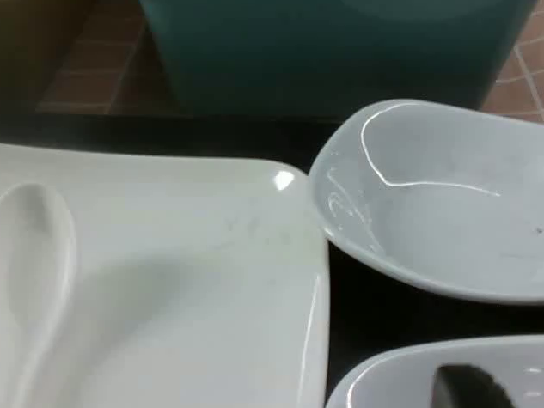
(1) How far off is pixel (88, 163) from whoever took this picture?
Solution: I'd say 376 mm.
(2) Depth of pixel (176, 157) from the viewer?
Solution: About 377 mm from the camera.
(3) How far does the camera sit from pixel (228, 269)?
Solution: 338 mm or so.
